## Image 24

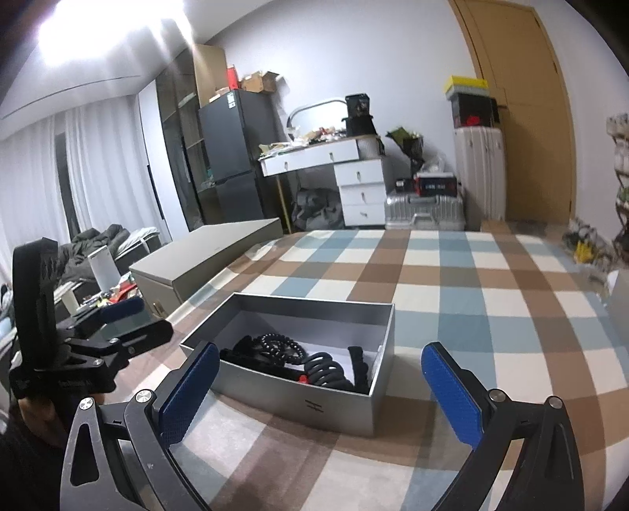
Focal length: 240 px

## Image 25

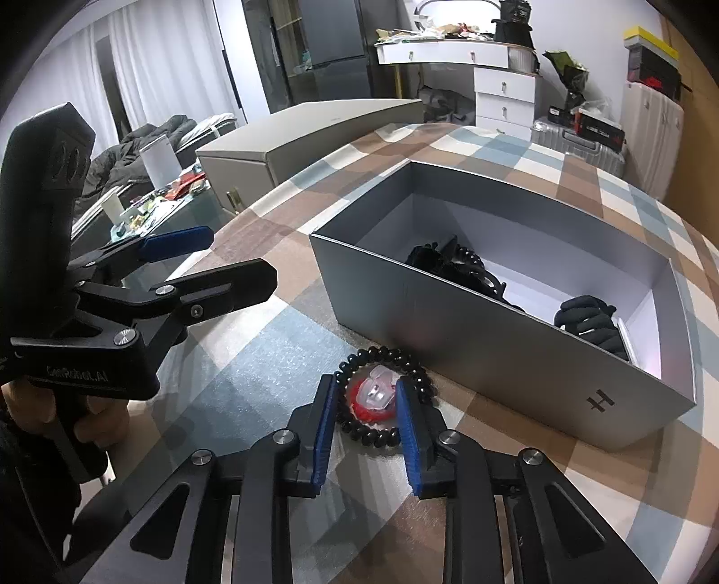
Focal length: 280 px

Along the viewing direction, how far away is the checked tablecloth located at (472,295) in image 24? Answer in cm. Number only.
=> 28.3
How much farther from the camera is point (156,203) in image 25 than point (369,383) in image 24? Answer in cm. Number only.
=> 45.0
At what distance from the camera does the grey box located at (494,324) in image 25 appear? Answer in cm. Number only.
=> 8.8
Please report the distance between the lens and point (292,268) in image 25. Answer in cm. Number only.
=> 20.5
